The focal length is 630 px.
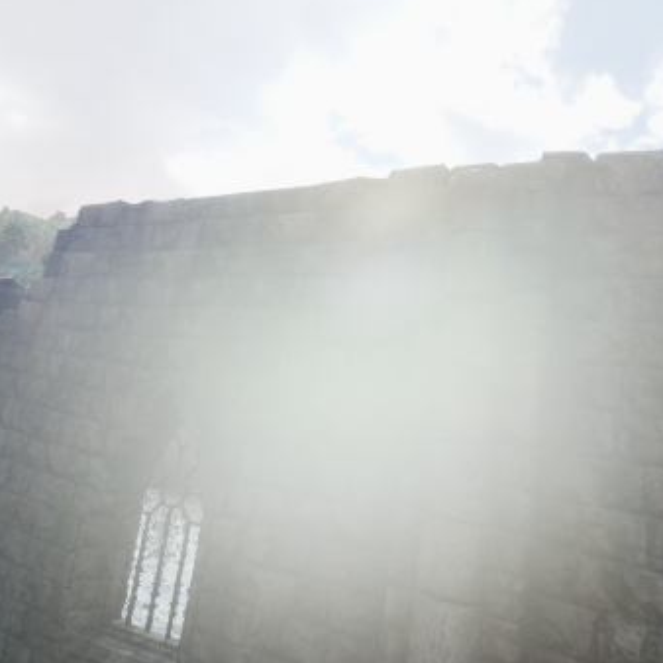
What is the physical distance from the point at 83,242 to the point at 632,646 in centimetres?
912

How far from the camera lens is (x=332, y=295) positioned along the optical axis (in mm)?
7558

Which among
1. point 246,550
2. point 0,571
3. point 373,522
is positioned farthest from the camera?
point 0,571

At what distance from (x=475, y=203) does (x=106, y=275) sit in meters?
6.23

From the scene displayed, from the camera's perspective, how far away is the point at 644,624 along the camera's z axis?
5371mm

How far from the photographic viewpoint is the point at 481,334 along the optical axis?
19.3 feet

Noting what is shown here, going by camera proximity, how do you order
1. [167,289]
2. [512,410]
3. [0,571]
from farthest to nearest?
[0,571], [167,289], [512,410]

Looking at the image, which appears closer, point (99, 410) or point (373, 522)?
point (373, 522)

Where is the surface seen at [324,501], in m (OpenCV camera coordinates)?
(-0.04, 1.79, 7.24)

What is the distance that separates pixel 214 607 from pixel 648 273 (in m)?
6.00

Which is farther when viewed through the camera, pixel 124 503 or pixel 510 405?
pixel 124 503

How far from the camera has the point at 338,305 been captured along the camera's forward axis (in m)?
7.49

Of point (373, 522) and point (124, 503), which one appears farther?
point (124, 503)

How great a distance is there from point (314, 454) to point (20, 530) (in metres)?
5.10

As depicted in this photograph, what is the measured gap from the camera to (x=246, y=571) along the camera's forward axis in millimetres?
7668

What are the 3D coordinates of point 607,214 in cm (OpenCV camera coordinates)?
(272, -116, 586)

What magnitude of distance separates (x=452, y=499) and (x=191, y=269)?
487 centimetres

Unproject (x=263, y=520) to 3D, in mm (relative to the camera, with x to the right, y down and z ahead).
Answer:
(-728, 2085, 7640)

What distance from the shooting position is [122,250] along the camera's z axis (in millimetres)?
9796

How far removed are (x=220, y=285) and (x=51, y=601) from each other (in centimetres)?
475

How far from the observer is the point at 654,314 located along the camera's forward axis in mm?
5581

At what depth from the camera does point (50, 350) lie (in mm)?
10396

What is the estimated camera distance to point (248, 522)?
7752 mm
